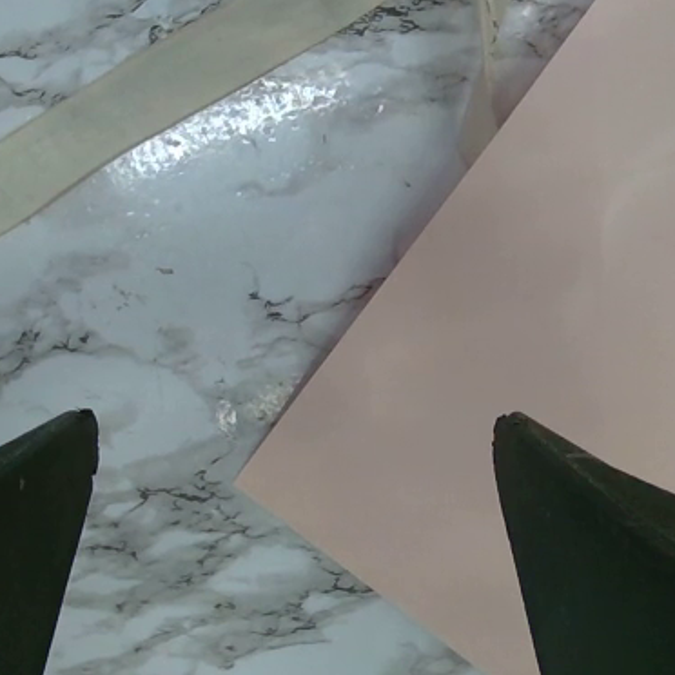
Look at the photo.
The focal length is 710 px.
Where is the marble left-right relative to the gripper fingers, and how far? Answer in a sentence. The lateral shift required before the jaws line up with the marble is 4.9 cm left.
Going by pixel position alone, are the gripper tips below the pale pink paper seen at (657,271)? Yes.
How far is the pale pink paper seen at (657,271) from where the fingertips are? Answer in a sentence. Distance from the claw tips to the pale pink paper is estimated at 16.6 cm.
